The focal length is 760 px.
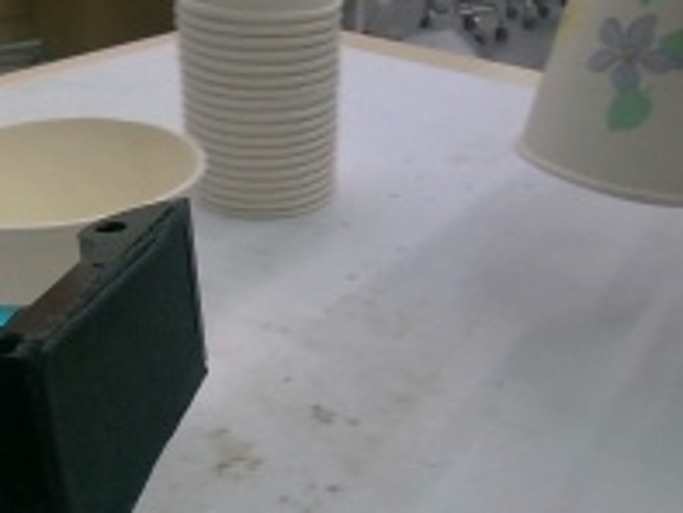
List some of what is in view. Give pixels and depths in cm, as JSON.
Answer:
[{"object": "lone cup", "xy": [43, 188], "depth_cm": 23.3}, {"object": "held cup", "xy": [639, 53], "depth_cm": 20.5}]

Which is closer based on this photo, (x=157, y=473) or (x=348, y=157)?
(x=157, y=473)

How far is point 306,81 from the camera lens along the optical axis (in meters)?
0.33

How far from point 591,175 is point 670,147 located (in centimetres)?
2.4

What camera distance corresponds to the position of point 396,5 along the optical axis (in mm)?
3322

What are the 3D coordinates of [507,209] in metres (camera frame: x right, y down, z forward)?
(0.084, -0.024, 0.371)

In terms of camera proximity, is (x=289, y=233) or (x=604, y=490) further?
(x=289, y=233)

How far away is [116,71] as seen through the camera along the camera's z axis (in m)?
0.54

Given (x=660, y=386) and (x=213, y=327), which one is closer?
(x=660, y=386)

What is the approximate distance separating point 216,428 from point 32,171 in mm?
93

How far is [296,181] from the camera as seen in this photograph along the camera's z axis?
34.9 centimetres

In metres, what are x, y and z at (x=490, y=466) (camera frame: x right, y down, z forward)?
(0.045, 0.063, 0.223)

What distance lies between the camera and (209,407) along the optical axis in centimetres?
24.4

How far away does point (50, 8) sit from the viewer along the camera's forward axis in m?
2.55

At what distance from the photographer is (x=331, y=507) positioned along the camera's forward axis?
0.21 meters

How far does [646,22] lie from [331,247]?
17.1 centimetres

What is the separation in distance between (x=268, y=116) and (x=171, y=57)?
0.893ft

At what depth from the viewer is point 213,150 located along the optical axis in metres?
0.34
